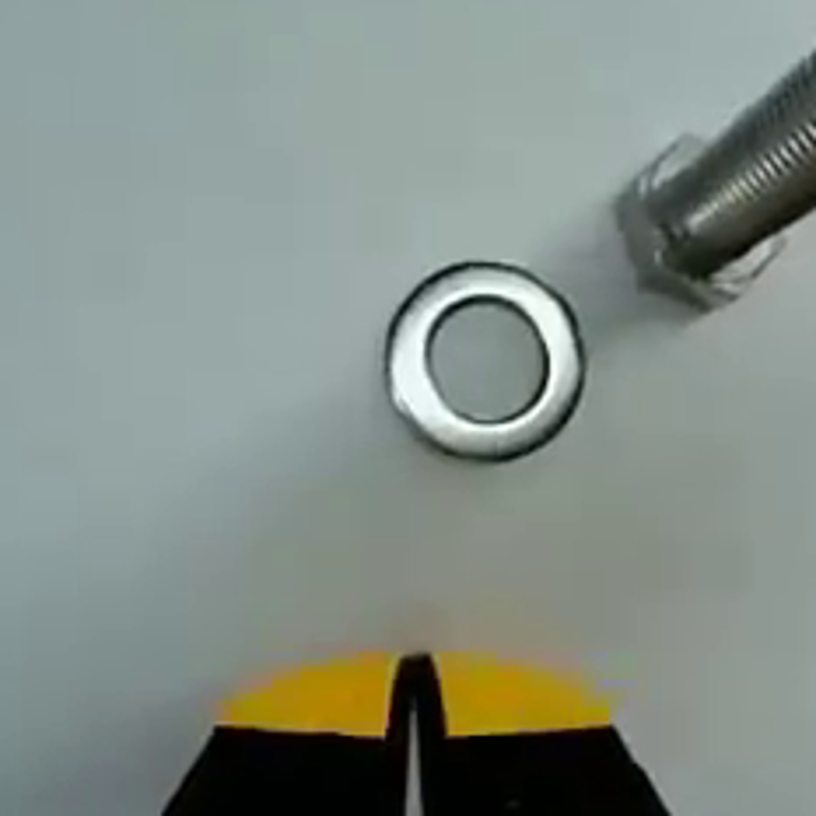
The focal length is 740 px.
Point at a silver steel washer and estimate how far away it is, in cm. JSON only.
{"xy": [478, 281], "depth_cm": 13.5}
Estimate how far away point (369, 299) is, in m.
0.133
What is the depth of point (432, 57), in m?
0.144
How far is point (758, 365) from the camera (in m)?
0.136
